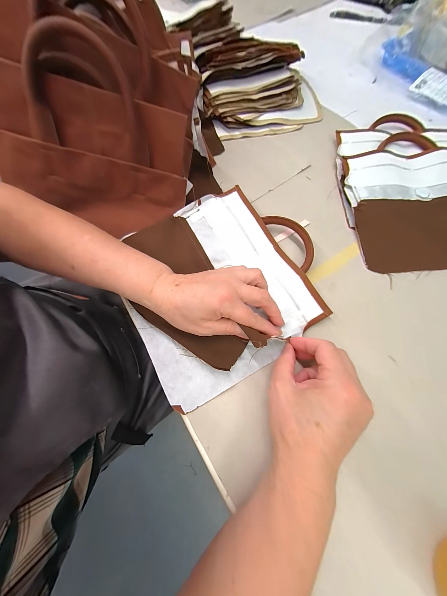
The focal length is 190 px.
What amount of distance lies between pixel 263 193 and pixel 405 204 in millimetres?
228

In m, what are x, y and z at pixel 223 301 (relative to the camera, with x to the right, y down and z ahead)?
(0.000, 0.003, 0.193)

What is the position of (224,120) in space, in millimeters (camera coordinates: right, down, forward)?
(2, -353, 385)

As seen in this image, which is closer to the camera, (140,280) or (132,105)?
(140,280)

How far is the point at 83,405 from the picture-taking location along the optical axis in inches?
7.40

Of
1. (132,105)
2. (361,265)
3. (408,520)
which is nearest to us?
(408,520)

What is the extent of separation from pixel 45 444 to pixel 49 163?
0.33 meters

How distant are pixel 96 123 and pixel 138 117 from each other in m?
0.05

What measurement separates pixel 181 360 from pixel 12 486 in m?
0.14

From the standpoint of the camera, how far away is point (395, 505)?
184mm

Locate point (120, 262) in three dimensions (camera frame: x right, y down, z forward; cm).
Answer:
(-11.2, -3.9, 21.1)

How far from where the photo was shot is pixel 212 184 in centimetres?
33.8

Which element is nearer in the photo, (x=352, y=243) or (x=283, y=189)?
(x=352, y=243)

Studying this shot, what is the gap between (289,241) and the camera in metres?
0.30

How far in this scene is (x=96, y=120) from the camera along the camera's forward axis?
243mm

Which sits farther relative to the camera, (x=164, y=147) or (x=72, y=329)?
(x=164, y=147)

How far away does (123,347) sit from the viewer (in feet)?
1.15

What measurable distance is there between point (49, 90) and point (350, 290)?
441 millimetres

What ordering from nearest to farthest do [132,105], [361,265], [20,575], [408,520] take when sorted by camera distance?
[20,575] < [408,520] < [132,105] < [361,265]

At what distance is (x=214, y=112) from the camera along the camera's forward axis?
1.250 feet

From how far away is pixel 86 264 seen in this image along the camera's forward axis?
0.693 ft

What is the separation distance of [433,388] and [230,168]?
1.420 ft

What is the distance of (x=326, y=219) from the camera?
31.2 cm
